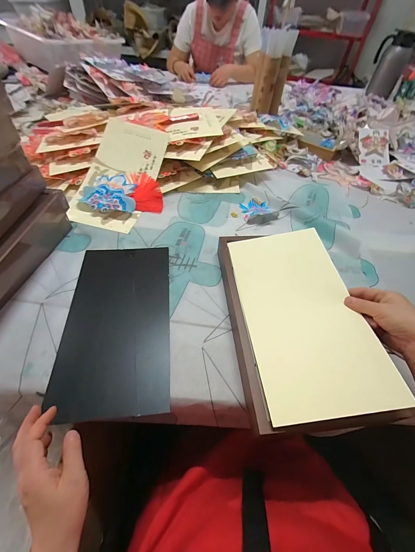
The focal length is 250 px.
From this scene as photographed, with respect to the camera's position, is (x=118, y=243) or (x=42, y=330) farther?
(x=118, y=243)

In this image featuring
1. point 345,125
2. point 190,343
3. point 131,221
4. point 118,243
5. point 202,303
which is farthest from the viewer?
point 345,125

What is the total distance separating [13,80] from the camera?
1.12 m

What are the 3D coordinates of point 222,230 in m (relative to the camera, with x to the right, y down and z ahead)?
(0.036, -0.111, 0.604)

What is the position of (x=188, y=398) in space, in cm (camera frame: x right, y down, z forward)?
(-2.8, 17.5, 35.9)

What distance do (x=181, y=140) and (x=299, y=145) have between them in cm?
48.0

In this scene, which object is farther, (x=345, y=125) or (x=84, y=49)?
(x=84, y=49)

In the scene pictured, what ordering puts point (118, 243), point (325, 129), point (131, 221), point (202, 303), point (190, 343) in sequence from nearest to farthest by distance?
point (190, 343) → point (202, 303) → point (118, 243) → point (131, 221) → point (325, 129)

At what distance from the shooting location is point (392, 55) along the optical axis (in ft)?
4.47

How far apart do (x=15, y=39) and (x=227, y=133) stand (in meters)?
1.34

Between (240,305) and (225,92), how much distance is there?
1.33 metres

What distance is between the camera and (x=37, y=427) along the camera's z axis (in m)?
0.29

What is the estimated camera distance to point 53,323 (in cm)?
41.8

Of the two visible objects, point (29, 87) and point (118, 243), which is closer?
point (118, 243)

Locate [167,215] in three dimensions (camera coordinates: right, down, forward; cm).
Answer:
(-10.0, -15.1, 62.7)

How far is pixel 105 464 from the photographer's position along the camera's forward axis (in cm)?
53.9

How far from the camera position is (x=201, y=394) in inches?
14.26

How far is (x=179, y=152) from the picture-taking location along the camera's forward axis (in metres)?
0.69

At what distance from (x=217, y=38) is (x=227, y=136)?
1.27 meters

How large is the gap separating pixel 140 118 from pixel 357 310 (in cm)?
73.8

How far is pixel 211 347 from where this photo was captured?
1.340ft

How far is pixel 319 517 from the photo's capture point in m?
0.35

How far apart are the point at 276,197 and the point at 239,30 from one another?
1.46 meters
